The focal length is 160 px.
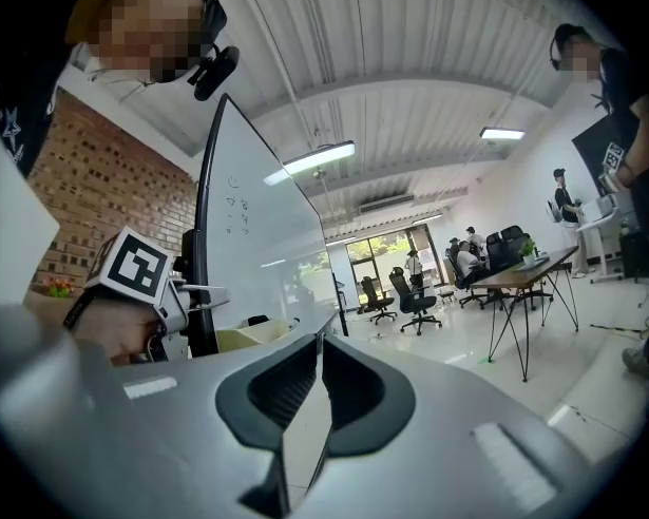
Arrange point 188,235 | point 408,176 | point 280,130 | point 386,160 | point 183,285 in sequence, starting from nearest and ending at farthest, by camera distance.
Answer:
point 183,285, point 188,235, point 280,130, point 386,160, point 408,176

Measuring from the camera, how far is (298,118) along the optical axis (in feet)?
4.31

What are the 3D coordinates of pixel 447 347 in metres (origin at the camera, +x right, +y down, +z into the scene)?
(1.271, 0.907, 1.279)

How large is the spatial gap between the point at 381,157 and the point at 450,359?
264.7cm

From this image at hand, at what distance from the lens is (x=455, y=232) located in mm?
3514

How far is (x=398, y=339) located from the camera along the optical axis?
1.92 meters

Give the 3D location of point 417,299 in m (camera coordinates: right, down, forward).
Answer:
(1.318, 0.562, 2.049)

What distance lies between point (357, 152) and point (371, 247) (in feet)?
7.67

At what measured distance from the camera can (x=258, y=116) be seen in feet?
3.49

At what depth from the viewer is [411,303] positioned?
2001 millimetres

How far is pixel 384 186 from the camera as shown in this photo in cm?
282.5

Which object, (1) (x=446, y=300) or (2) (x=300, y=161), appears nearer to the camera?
(2) (x=300, y=161)

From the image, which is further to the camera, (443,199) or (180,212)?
(443,199)

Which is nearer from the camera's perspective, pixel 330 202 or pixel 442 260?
pixel 330 202

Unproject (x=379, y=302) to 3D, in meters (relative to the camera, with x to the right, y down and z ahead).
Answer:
(1.071, 0.835, 2.969)

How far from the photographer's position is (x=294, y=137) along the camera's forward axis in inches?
60.66

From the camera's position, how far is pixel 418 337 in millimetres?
1790

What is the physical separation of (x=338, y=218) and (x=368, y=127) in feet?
7.13

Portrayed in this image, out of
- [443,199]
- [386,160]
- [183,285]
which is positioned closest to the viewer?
[183,285]

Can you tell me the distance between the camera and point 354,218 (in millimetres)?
3417

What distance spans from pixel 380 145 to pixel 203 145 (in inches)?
84.08

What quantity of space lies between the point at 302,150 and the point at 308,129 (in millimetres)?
316

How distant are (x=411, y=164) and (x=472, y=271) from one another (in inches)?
78.15
